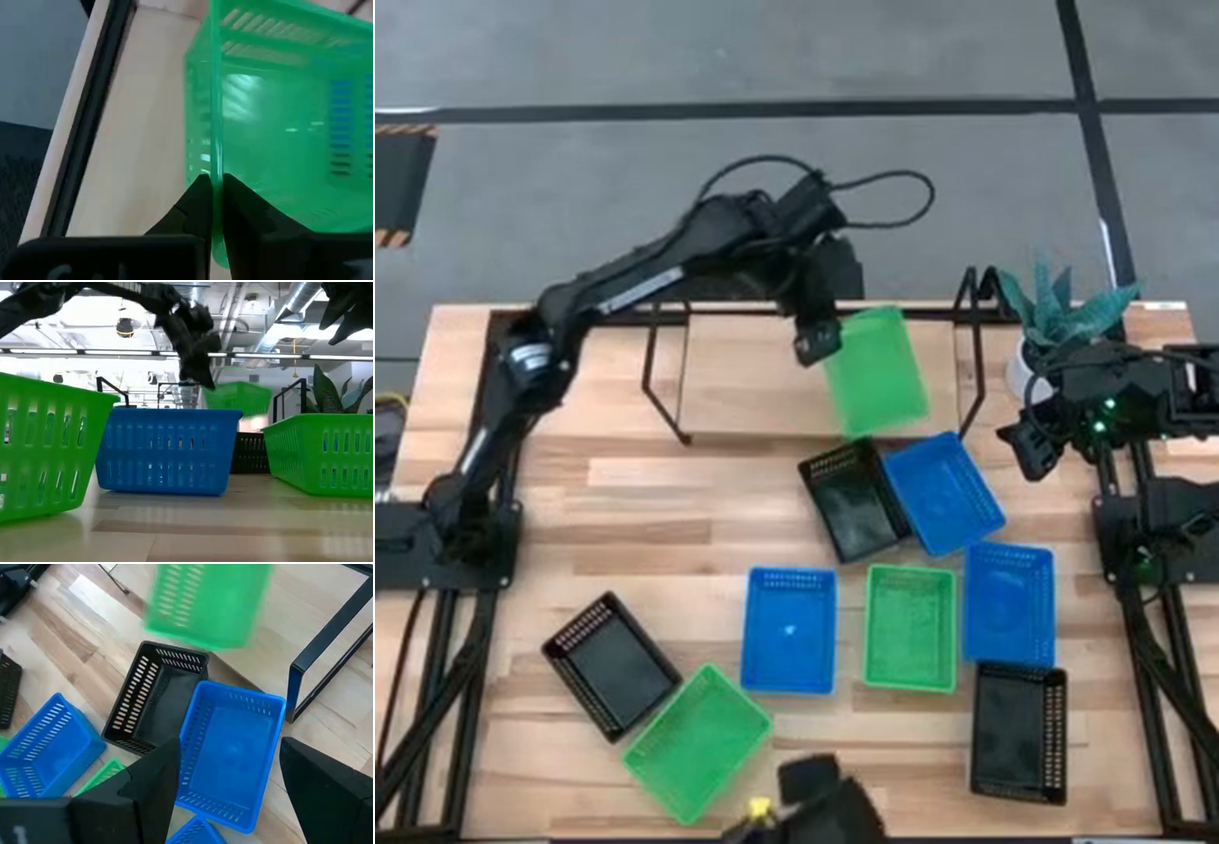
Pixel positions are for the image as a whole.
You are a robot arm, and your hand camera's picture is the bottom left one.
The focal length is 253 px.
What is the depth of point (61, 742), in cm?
42.7
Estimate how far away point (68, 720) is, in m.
0.431
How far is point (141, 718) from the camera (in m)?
0.402
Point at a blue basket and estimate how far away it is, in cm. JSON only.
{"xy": [227, 750], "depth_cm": 34.8}
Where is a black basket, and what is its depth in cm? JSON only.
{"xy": [160, 697], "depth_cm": 40.6}
